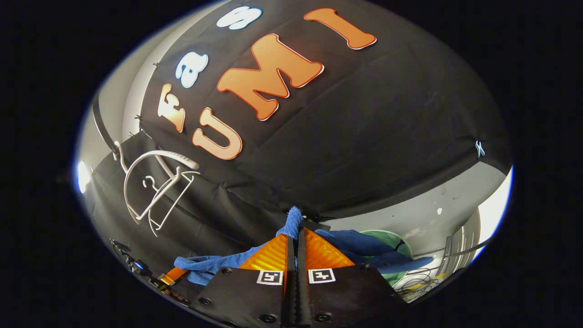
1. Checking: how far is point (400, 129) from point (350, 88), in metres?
0.318 m
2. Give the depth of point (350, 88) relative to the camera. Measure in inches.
18.4 in
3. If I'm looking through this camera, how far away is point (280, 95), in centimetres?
54.0 cm
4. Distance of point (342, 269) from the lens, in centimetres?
6.2 cm
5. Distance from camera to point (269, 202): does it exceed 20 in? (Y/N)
Y
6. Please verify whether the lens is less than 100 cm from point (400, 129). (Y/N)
Y
